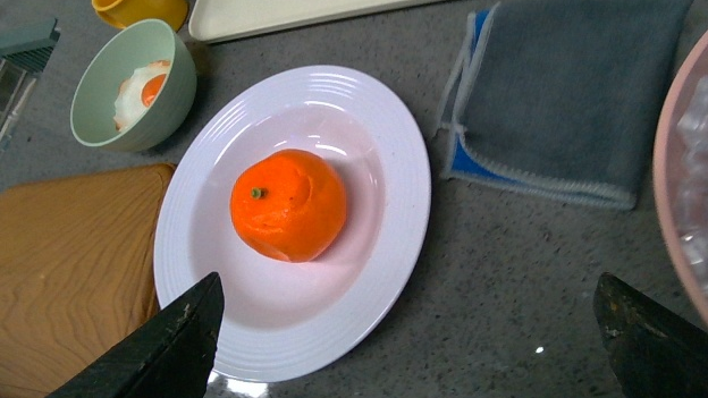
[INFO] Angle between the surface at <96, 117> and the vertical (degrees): 34
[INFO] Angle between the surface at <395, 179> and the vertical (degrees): 82
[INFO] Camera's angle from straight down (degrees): 34
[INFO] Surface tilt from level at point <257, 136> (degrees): 36
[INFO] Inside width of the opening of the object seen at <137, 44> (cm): 12.6
